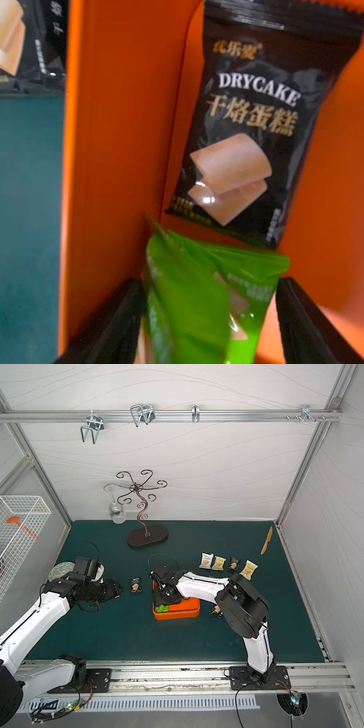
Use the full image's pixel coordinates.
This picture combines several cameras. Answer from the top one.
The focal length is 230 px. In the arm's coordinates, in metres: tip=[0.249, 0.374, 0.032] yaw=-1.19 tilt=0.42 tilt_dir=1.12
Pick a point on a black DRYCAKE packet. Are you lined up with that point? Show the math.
Black DRYCAKE packet: pixel (251, 124)
Spot straight below the gripper: (200, 295)
Offset right in the image ≈ 0.018 m
Offset up in the image ≈ 0.066 m
Image right, in the arm's axes = (cos(yaw), sin(yaw)) = (cos(-1.19), sin(-1.19)) = (0.372, -0.928)
Image up, in the arm's axes = (-sin(yaw), cos(yaw)) = (0.928, 0.372)
Move = offset right · image right + offset up · image up = 0.018 · (0.372, -0.928) + 0.066 · (0.928, 0.372) = (0.068, 0.008) m
Goal = tip + move = (0.249, 0.374) + (0.068, 0.008) = (0.317, 0.382) m
Distance to move = √(0.068² + 0.008²) = 0.068 m
Lined up (within 0.02 m)? 0.068 ≥ 0.02, so no
